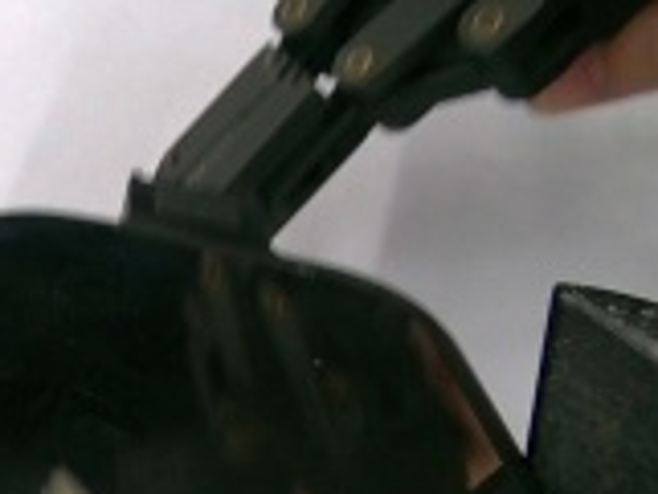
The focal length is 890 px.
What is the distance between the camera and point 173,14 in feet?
0.946

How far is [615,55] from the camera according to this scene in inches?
7.15

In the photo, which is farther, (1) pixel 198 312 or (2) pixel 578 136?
(2) pixel 578 136

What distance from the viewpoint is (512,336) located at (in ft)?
0.859

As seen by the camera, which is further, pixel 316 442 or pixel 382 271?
pixel 382 271

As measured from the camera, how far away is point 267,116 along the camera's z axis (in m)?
0.176

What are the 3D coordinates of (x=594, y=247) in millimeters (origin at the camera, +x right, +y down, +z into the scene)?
(76, 1, 289)

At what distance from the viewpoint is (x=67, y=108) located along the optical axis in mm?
255

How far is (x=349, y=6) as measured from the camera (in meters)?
0.181

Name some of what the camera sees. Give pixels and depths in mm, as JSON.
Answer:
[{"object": "black-rimmed lid", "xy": [177, 426], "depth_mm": 87}]

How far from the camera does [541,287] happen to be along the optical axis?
274 mm

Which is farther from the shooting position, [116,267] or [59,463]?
[116,267]

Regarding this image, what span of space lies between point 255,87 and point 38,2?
0.129 m

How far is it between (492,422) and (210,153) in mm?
91

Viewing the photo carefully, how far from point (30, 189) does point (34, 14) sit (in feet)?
0.221

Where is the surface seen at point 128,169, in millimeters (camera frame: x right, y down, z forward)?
(-57, -22, 250)

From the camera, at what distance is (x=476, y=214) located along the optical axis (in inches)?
11.10

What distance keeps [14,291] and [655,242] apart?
0.790 feet
